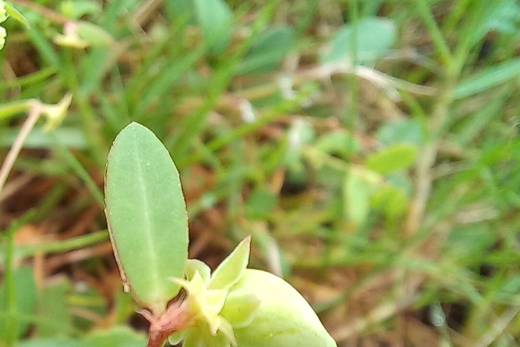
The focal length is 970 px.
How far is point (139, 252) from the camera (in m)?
0.07
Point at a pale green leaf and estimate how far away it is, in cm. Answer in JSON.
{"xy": [146, 215], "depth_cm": 6.6}
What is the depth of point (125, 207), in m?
0.07
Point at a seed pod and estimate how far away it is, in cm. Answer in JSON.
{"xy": [273, 334], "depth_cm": 6.2}
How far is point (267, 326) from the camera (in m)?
0.06
